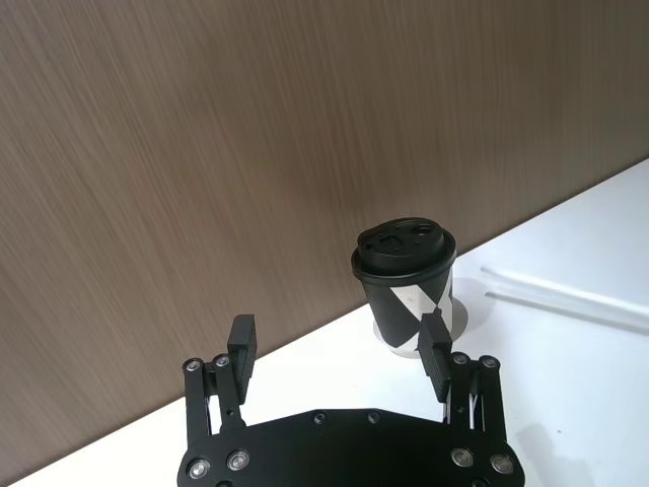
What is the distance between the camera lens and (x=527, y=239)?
0.48 meters

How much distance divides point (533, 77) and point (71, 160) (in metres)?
0.48

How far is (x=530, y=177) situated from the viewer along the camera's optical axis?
50.7cm

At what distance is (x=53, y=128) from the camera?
0.29 meters

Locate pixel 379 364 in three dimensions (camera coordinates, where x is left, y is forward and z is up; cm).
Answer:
(-5.1, 36.4, -10.9)

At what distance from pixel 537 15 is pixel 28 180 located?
51.8cm

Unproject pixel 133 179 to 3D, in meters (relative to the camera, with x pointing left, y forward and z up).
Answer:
(0.153, 0.320, 0.054)

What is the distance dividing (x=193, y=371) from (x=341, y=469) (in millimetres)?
72

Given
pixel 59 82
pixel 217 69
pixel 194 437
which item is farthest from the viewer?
pixel 217 69

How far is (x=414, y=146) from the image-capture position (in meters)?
0.42

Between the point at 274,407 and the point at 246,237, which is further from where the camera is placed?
the point at 246,237

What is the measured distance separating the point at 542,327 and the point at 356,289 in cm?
18.5

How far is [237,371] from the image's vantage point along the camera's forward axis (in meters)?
0.16

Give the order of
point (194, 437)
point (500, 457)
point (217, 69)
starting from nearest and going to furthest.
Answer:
point (500, 457), point (194, 437), point (217, 69)

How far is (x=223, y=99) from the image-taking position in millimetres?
330

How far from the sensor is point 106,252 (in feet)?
1.08

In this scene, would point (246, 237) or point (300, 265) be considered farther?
point (300, 265)

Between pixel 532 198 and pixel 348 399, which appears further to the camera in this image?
pixel 532 198

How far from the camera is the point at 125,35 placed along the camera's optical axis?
0.947 ft

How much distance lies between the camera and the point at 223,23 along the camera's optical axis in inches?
12.32

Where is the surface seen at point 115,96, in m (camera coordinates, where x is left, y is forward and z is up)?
(0.157, 0.298, 0.112)

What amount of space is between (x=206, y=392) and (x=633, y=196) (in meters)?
0.59

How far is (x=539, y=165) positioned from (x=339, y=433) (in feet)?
1.64
